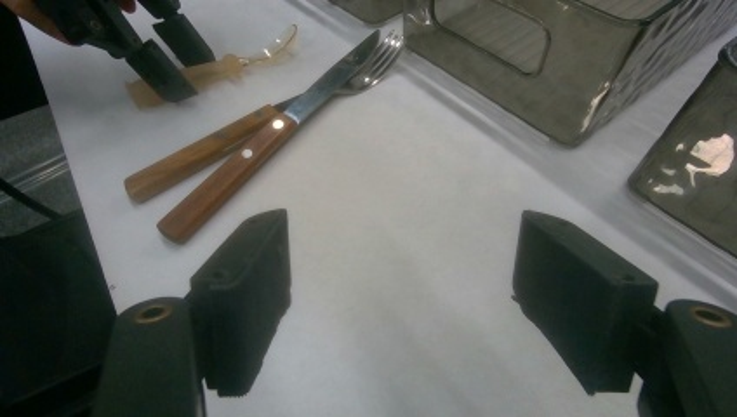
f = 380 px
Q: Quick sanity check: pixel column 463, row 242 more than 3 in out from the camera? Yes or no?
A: Yes.
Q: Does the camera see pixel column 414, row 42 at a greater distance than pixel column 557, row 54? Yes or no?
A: Yes.
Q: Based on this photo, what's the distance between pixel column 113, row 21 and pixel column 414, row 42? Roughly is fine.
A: Close to 7 in.
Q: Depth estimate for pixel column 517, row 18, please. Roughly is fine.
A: 8 in, roughly.
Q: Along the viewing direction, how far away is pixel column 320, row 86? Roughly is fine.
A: It's roughly 10 in from the lens.
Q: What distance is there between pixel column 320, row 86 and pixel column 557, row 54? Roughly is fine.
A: Straight line: 6 in.
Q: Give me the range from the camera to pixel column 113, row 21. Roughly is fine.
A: 8 in.
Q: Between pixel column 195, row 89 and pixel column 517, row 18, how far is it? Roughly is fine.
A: That's roughly 9 in.
